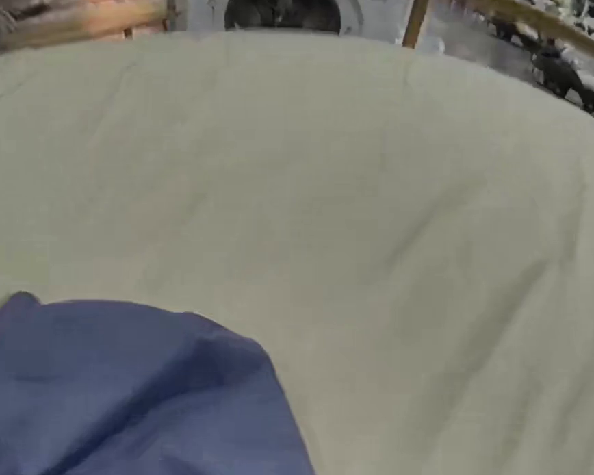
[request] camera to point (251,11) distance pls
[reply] Its depth is about 109.5 cm.
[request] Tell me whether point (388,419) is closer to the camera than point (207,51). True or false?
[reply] true
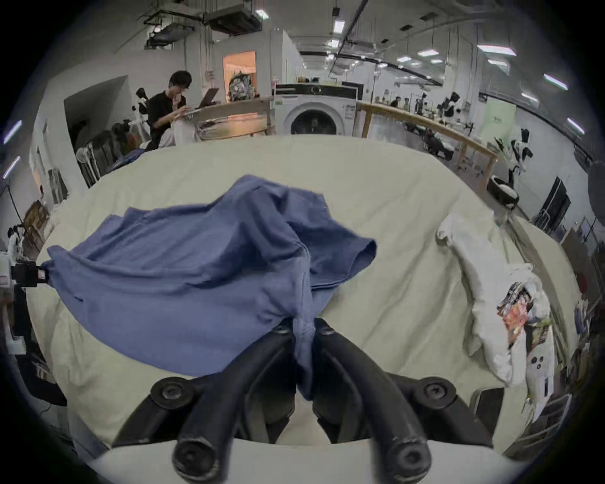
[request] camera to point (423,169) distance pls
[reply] Its depth is about 53.8 cm.
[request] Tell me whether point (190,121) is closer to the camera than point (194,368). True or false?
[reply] false
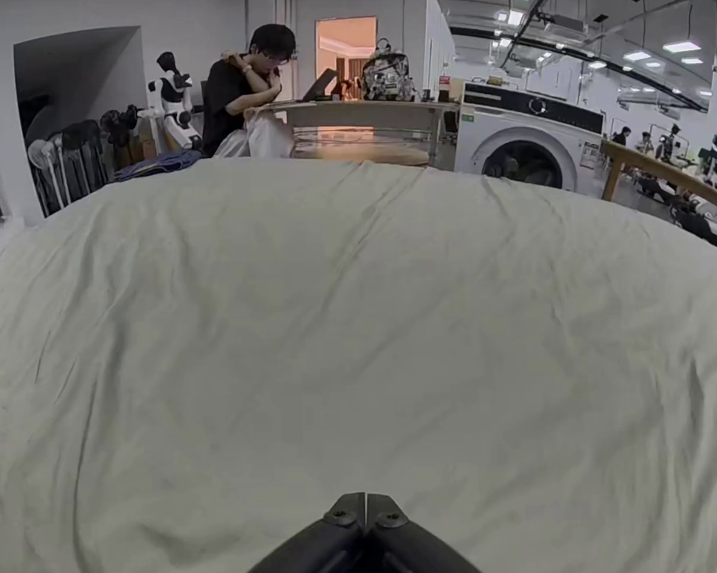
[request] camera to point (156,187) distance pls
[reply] Its depth is about 72.1 cm.
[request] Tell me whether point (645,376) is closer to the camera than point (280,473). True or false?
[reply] false
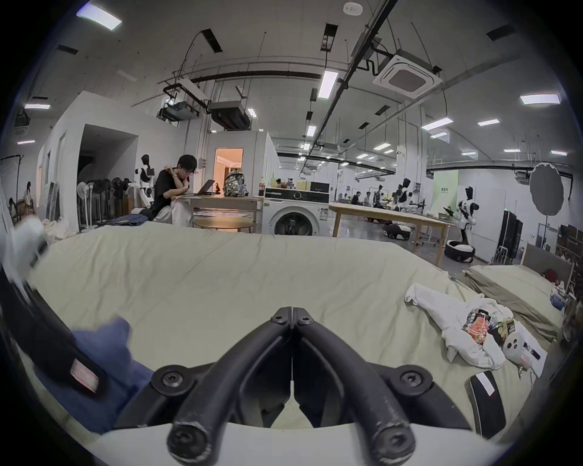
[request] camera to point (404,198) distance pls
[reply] Its depth is about 362.3 cm.
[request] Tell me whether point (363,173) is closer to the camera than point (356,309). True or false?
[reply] false
